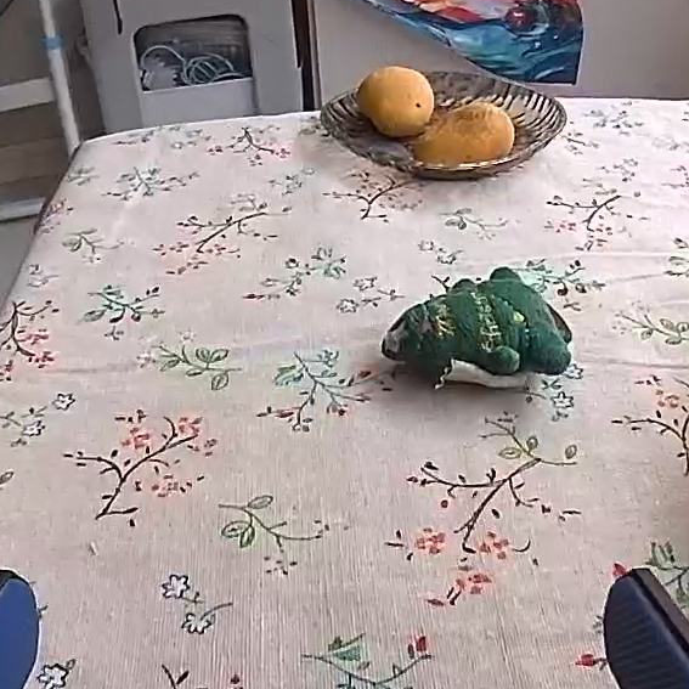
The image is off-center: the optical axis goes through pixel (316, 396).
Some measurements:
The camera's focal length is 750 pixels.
Provide the 3D position vector of the green plush frog in the camera's frame, axes x forward, y left, z up, in metres. Answer: (0.265, -0.059, 0.010)
